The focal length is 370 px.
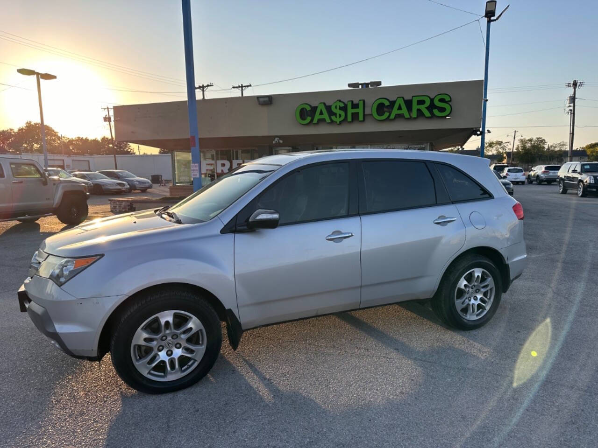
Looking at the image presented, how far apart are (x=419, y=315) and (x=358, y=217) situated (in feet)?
5.58

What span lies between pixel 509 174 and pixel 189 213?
3625 centimetres

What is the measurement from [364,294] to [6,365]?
3230 mm

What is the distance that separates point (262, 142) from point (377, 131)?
566 centimetres

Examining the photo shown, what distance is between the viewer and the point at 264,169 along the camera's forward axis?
11.6ft

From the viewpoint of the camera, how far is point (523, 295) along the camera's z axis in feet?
16.1

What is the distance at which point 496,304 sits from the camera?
392 cm

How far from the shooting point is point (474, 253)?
12.5ft

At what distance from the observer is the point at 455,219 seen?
3.67 m

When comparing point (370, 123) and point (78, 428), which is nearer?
point (78, 428)

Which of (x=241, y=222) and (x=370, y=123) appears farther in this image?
(x=370, y=123)

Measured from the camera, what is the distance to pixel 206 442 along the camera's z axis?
7.77 feet

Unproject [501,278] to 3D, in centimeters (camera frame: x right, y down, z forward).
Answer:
(214, 57, 396)

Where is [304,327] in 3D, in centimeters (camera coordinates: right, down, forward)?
(6, 110, 400)

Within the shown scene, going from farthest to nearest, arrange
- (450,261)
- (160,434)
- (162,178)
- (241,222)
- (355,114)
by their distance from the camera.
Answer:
1. (162,178)
2. (355,114)
3. (450,261)
4. (241,222)
5. (160,434)

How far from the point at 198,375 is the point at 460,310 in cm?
258

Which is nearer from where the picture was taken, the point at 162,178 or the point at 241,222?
the point at 241,222

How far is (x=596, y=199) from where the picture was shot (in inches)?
692

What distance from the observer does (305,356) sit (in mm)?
3391

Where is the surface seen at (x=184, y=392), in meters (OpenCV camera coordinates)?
(-0.88, 1.30, 2.89)

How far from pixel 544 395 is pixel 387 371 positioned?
114cm

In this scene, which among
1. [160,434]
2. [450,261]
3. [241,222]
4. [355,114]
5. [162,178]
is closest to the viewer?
[160,434]

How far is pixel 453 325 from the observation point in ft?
12.4
